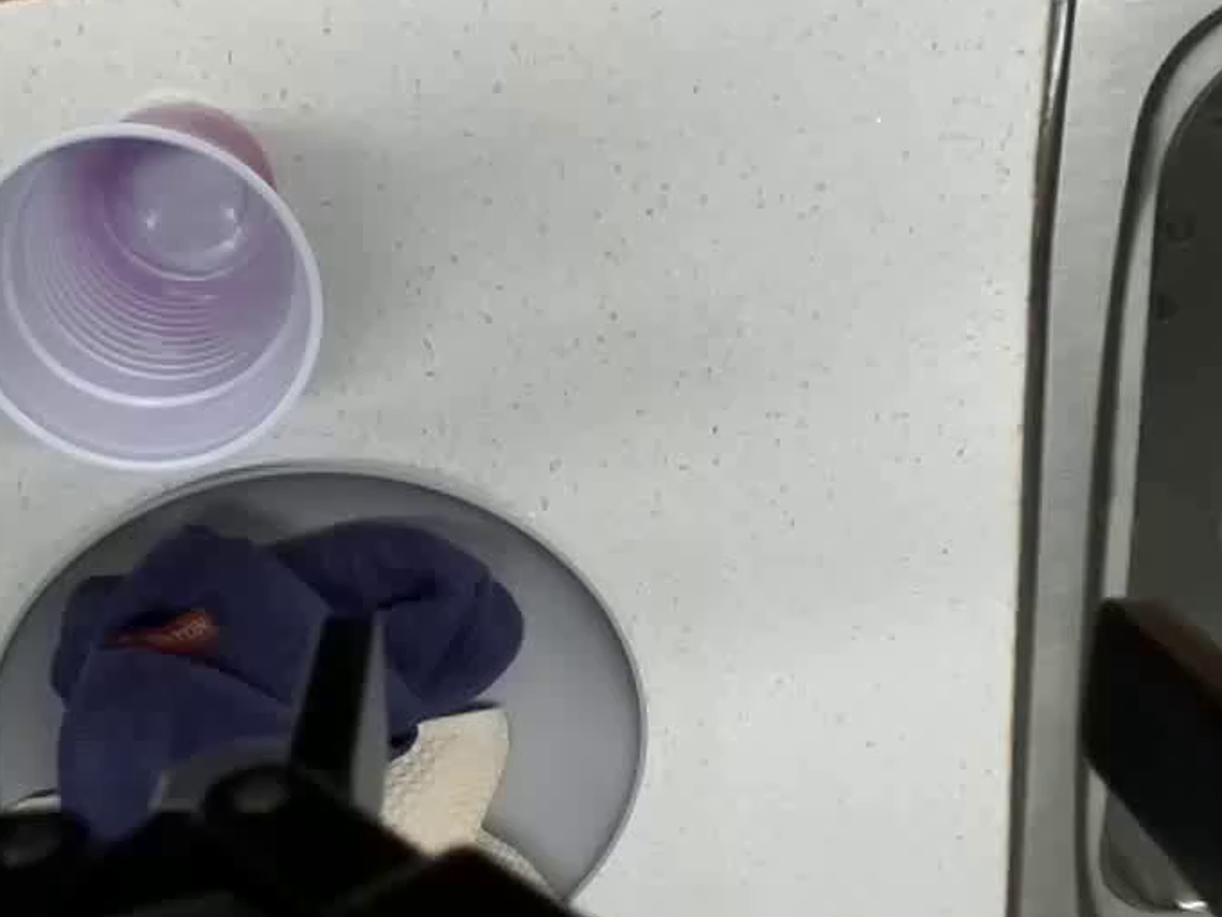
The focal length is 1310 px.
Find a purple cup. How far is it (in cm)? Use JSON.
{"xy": [139, 306], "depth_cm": 42.3}
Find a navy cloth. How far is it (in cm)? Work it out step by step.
Pixel: (185, 644)
Edge pixels: (65, 710), (488, 576)
Size in the image = sqrt((488 - 65)^2 + (710 - 576)^2) = 444 px
Actual size: about 15.5 cm
Depth = focal length * actual size / size in the image = 1310 * 15.5 / 444 = 45.7 cm
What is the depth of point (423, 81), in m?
0.43
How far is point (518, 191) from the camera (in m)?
0.45
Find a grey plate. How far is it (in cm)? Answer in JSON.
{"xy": [570, 698], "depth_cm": 53.7}
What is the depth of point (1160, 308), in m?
0.63
